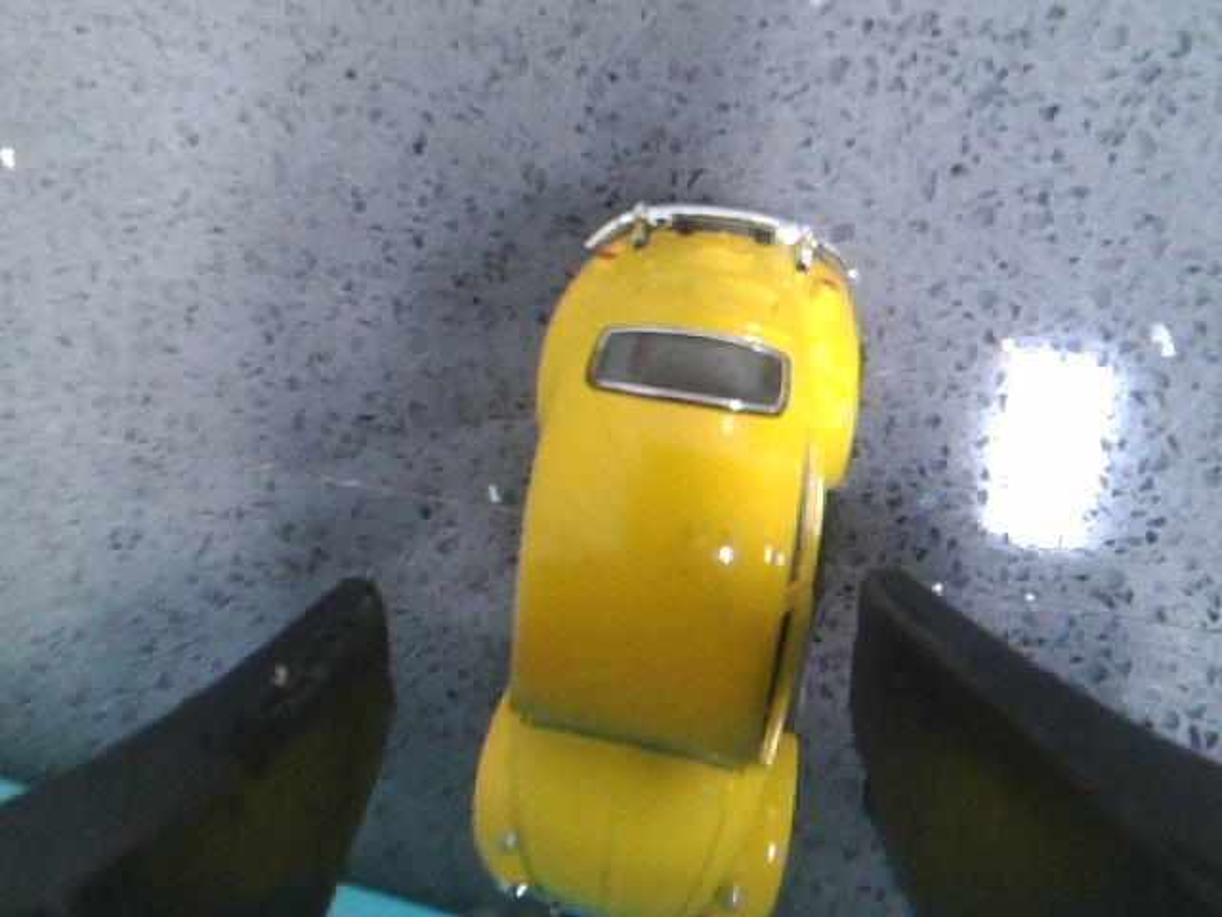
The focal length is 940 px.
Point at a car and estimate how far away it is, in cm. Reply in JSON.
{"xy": [701, 358], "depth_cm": 11.3}
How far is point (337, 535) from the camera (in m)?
0.168
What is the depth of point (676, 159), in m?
0.152
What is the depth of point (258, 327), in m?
0.169
